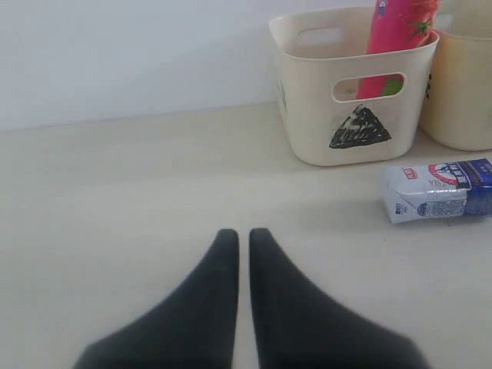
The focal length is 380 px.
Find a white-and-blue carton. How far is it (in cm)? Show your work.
Pixel: (438, 190)
Endpoints: (436, 163), (440, 217)
Size in pixels = √((440 − 436)² + (217 − 163)²) = 54 px
True size ≈ 5.2 cm
Depth = focal length × true size ÷ size in pixels = 380 × 5.2 ÷ 54 = 36.6 cm
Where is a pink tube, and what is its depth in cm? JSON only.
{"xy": [396, 31], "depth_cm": 41.4}
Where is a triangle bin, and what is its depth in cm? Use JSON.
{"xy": [307, 115], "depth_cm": 44.4}
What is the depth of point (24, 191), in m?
0.519
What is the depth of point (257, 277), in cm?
8.4
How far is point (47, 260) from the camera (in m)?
0.397
